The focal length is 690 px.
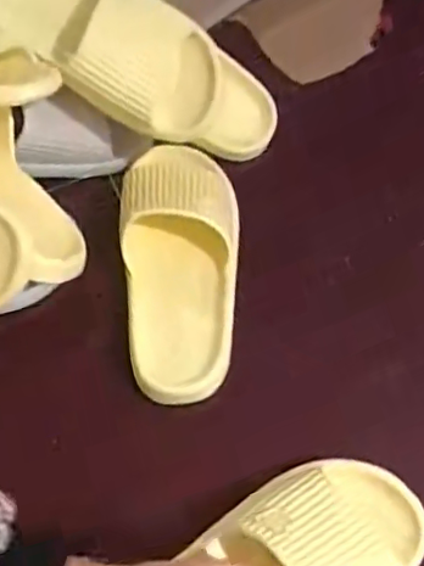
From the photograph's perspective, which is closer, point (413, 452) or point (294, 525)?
point (294, 525)

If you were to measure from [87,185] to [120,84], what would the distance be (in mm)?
144

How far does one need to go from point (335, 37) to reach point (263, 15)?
0.109 meters

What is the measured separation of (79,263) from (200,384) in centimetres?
14.0

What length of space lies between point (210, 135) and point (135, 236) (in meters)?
0.112

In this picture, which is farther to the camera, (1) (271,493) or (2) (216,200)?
(2) (216,200)

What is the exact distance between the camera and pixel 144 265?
1.966 feet

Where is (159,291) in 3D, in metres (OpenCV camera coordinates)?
(-0.046, 0.007, 0.594)

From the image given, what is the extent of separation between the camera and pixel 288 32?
33.18 inches

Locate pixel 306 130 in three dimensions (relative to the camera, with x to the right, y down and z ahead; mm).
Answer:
(94, -153, 696)

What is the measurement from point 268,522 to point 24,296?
10.90 inches

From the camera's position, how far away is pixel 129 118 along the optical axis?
1.897 ft

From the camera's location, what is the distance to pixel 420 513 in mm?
517

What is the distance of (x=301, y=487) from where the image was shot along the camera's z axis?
1.685 ft

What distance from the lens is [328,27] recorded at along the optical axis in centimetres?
85.6

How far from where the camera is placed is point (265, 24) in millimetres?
828

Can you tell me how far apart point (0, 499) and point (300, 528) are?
0.211 m

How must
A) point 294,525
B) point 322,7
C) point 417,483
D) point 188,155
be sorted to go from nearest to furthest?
point 294,525
point 417,483
point 188,155
point 322,7

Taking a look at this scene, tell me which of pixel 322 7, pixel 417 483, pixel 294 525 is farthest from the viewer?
pixel 322 7

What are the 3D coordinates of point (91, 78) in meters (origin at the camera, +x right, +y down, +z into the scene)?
(-0.097, -0.165, 0.552)

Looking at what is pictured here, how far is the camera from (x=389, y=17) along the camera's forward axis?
731mm

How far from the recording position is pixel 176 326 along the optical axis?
0.587 metres
